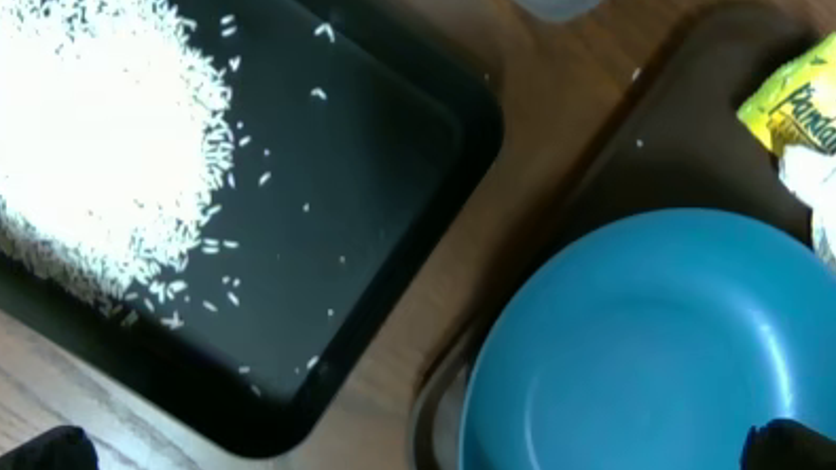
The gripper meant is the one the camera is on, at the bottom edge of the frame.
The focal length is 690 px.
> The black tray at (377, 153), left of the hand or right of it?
Looks like left.
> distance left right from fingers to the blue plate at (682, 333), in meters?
0.13 meters right, roughly.
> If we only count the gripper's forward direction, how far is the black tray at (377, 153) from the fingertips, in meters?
Still 0.23 meters.
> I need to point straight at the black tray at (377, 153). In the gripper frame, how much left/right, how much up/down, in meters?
Move 0.02 meters left and 0.04 meters down.
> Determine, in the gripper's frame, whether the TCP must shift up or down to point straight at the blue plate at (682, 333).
You'd move down.
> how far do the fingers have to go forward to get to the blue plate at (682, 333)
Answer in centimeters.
Roughly 21 centimeters ahead of the tips.
